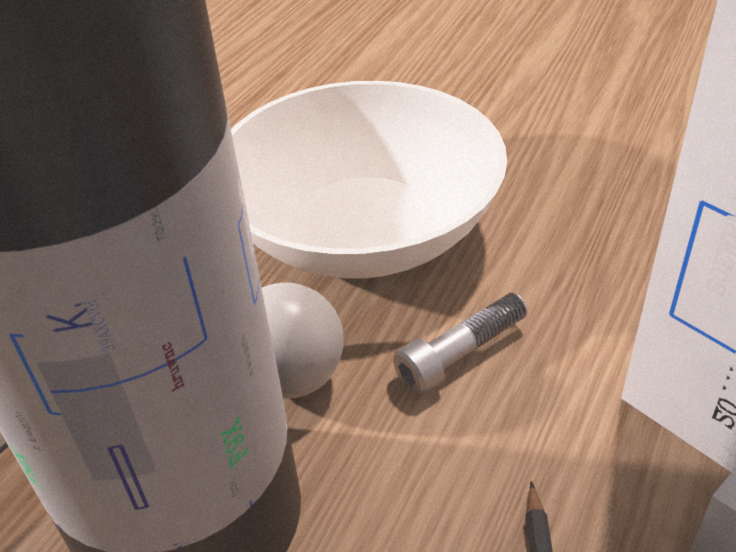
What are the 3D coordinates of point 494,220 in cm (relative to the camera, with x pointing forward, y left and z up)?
(38.8, -5.9, 2.6)

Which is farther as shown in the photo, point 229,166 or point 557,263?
point 557,263

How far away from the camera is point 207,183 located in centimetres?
17.3

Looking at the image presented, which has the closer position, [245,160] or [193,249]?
[193,249]

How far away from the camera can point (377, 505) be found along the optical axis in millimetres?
282

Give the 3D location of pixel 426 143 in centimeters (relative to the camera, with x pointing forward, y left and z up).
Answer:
(40.3, -2.8, 6.4)

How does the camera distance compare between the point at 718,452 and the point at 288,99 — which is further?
the point at 288,99

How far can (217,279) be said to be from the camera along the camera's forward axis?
187 mm

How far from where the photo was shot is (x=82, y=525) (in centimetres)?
22.3

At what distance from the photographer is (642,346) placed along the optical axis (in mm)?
285

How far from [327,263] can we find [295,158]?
99mm

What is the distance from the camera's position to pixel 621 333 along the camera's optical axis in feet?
1.09

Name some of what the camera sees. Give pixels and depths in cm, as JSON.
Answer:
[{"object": "bowl", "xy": [365, 176], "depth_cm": 41.0}]

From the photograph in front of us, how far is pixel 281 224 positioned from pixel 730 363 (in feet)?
0.67

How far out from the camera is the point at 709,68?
214 millimetres

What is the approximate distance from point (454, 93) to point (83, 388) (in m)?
0.34

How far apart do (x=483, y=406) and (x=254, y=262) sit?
133mm

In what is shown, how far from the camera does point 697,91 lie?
8.67 inches
